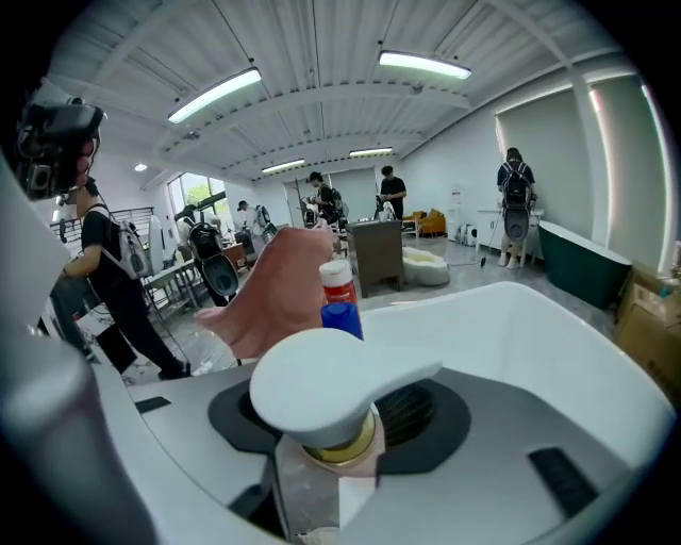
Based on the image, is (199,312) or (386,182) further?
(386,182)

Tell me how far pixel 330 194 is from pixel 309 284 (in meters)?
2.383

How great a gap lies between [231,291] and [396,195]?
3065 millimetres

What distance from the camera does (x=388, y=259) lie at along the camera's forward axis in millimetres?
1477

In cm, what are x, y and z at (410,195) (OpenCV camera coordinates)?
(226.2, -255.6, 450.5)

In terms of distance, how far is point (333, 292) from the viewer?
0.930 feet

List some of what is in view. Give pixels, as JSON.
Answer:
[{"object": "pump bottle", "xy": [320, 399]}]

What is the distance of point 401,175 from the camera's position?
4.290 m

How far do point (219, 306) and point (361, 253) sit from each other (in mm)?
1732

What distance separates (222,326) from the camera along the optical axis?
0.604m

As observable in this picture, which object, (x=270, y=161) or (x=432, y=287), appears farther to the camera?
(x=270, y=161)

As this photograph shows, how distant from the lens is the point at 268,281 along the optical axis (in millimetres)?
503

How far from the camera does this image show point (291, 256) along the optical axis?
0.495 metres

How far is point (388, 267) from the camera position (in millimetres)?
1511

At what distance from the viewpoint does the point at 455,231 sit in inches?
113.80

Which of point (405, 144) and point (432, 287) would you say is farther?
point (405, 144)

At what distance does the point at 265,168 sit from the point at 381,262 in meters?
3.961

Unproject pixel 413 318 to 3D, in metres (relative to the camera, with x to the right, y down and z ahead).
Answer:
(0.200, 0.114, 0.398)
